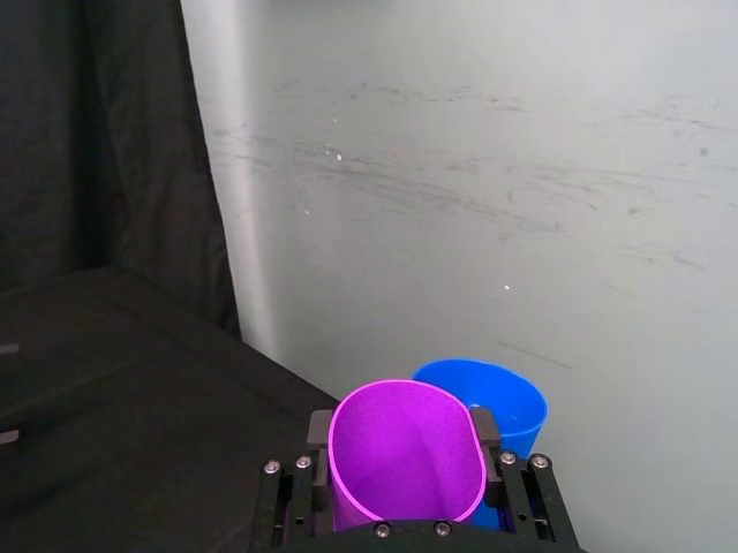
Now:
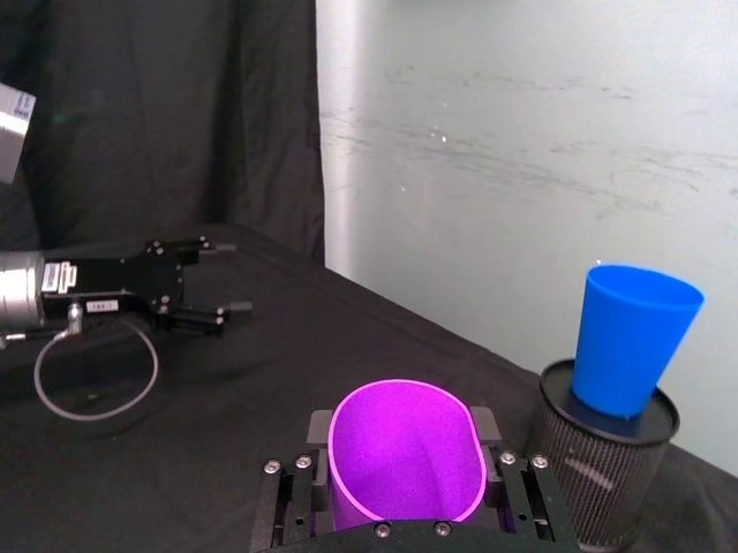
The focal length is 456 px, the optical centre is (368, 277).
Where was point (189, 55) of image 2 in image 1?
[25, 82]
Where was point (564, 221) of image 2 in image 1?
[468, 245]
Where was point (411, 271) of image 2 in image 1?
[325, 299]
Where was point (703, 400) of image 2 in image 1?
[623, 431]
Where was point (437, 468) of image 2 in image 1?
moved
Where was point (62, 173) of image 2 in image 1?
out of view
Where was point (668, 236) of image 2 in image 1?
[572, 259]
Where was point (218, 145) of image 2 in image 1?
[83, 181]
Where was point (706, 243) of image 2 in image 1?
[610, 266]
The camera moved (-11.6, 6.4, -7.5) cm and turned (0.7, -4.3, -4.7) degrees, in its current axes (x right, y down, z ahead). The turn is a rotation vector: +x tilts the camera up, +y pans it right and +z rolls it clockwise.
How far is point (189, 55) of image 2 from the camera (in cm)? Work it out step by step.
Same point in image 1: (25, 82)
Lens distortion: small
Without the rotation = (25, 82) rotated by (-0.7, 4.3, 4.7) degrees = (93, 73)
Shift in x = 93 − 189 = -96 px
Pixels from centre = 93 − 368 = -275 px
Depth = (focal length × move right − pixels from centre × move ahead) / shift = (456 × (-11.6) − (-275) × (-7.5)) / (-96) = (-5289.6 − 2062.5) / (-96) = -7352.1 / (-96) = 76.6 cm
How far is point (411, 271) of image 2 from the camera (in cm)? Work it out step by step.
Same point in image 1: (325, 299)
Lens distortion: small
Without the rotation = (325, 299) rotated by (-0.7, 4.3, 4.7) degrees = (357, 302)
Shift in x = 357 − 411 = -54 px
Pixels from centre = 357 − 368 = -11 px
Depth = (focal length × move right − pixels from centre × move ahead) / shift = (456 × (-11.6) − (-11) × (-7.5)) / (-54) = (-5289.6 − 82.5) / (-54) = -5372.1 / (-54) = 99.5 cm
